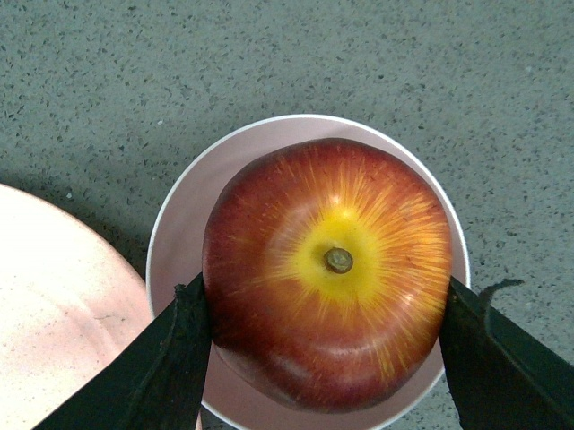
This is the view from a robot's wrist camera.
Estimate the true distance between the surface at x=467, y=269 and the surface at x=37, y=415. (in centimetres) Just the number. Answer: 17.9
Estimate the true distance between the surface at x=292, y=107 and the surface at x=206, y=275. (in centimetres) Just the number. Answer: 12.7
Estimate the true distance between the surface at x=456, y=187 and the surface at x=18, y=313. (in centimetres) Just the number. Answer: 21.6
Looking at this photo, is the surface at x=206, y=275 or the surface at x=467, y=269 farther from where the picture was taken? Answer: surface at x=467, y=269
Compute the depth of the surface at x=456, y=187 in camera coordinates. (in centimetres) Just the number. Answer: 19.1
